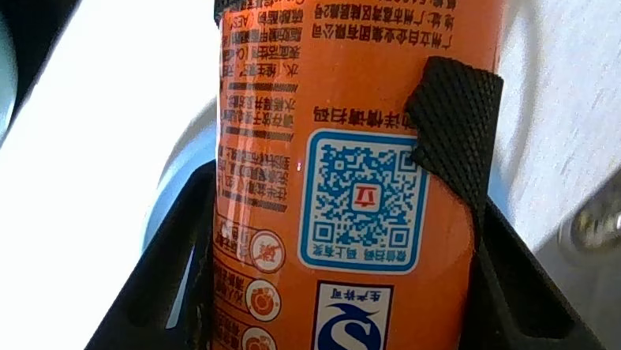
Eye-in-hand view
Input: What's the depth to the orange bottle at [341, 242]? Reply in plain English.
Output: Its depth is about 8.8 cm.
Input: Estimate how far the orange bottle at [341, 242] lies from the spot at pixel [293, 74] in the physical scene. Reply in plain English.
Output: About 2.9 cm.
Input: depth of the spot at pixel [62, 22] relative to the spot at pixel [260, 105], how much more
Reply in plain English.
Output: Around 13.7 cm, I think.
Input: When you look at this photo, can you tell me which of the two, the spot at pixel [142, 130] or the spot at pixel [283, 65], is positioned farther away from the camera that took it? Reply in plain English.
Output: Probably the spot at pixel [142, 130].
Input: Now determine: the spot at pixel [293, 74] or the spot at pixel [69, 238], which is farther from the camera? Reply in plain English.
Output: The spot at pixel [69, 238] is further.
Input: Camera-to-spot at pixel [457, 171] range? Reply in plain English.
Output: Looks like 9.1 cm.
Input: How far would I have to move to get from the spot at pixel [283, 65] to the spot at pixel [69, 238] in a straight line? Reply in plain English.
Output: approx 22.1 cm
